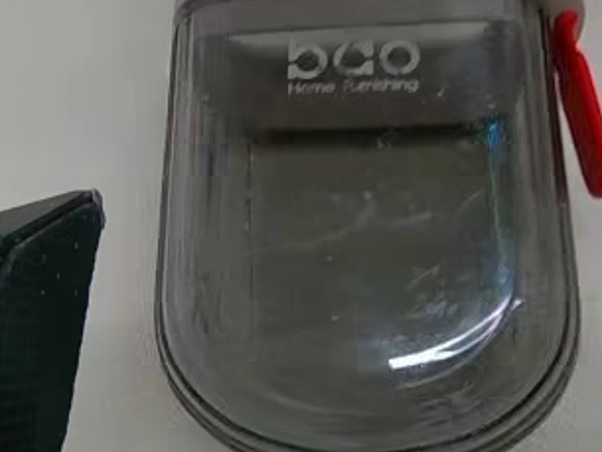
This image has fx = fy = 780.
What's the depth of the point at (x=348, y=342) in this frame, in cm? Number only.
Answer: 10.7
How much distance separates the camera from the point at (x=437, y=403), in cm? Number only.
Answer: 10.3
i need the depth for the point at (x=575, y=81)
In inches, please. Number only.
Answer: 4.7
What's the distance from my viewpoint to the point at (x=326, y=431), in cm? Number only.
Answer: 10.4
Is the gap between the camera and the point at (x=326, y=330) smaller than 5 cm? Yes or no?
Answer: no
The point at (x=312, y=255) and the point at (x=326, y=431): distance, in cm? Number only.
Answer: 2.4
